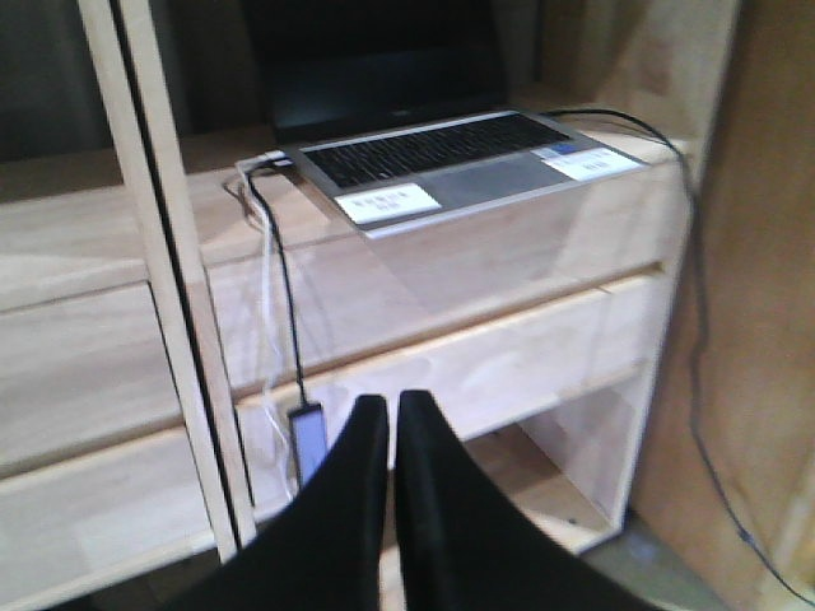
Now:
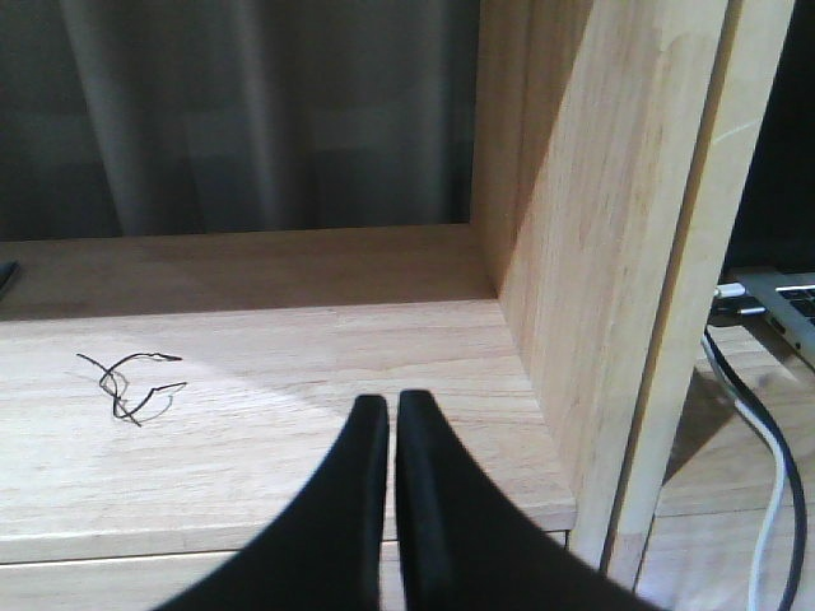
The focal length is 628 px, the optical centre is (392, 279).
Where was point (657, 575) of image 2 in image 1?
[223, 313]
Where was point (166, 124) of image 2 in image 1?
out of view
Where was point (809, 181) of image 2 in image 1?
[322, 85]
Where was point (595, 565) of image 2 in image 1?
[177, 303]
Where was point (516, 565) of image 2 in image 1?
on the gripper
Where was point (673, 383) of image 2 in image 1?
[168, 174]
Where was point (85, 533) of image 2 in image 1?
out of view
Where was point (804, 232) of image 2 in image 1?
[327, 118]
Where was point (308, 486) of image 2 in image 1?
on the gripper
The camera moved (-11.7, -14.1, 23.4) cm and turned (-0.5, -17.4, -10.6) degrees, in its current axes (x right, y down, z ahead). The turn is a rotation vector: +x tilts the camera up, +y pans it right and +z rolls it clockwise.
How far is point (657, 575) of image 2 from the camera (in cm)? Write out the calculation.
Match in image 1: (223, 313)
Lens distortion: small
Without the rotation = (223, 313) rotated by (0.5, 17.4, 10.6) degrees = (414, 293)
Shift in y = 293 − 575 = -282 px
Pixels from centre = 293 − 279 = 14 px
Depth = (focal length × move down − pixels from centre × move ahead) / shift = (628 × (-14.1) − 14 × 23.4) / (-282) = (-8854.8 − 327.6) / (-282) = -9182.4 / (-282) = 32.6 cm
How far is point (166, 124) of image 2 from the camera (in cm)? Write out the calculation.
Match in image 1: out of view, so can't triangulate
Estimated depth ≈ 57.6 cm
